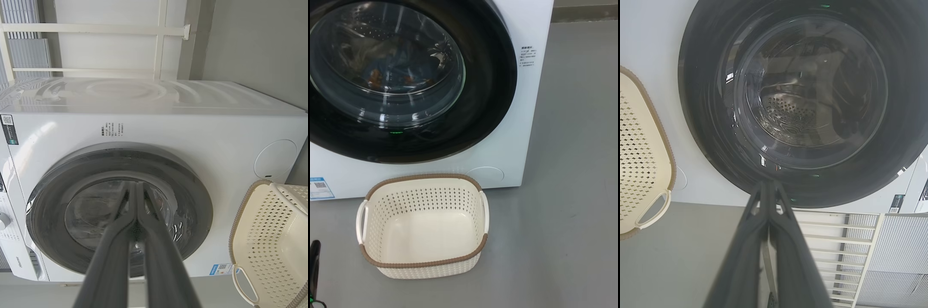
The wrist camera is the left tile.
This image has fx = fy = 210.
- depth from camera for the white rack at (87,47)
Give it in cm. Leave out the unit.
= 104.9
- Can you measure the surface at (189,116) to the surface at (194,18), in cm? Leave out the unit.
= 80.0
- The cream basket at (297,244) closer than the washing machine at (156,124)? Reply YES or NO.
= NO
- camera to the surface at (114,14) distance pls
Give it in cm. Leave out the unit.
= 101.4
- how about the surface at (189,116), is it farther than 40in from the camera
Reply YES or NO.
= NO
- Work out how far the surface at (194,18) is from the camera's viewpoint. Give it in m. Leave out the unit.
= 0.989
